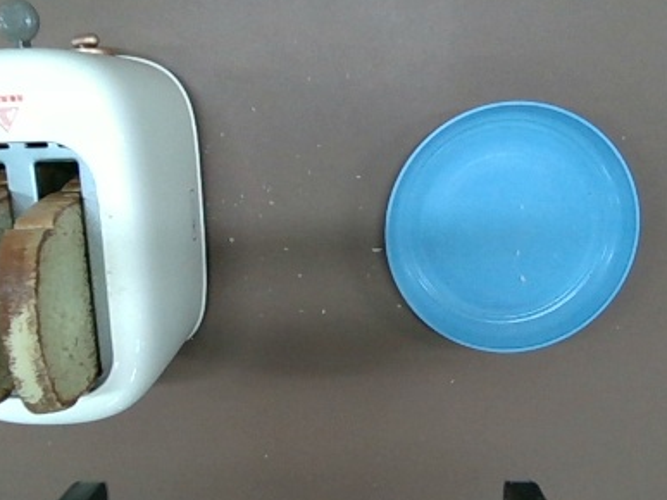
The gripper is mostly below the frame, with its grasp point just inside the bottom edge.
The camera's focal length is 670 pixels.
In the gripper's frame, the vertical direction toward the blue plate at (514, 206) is up.
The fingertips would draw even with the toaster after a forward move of 21.0cm.
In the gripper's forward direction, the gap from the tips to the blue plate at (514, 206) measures 37.6cm.
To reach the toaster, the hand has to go left.
